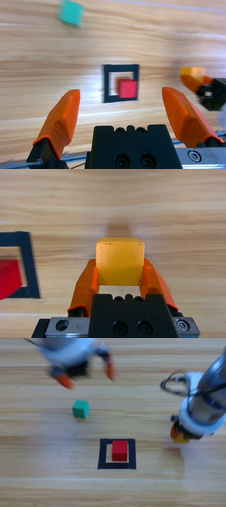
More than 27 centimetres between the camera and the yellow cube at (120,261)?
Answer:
No.
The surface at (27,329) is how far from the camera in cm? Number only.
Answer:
23.0
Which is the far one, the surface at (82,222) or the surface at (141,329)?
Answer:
surface at (82,222)
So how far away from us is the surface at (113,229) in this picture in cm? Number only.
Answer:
17.9
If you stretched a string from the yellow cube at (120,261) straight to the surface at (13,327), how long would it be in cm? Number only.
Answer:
23.5
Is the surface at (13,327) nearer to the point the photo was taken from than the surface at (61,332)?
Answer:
No.
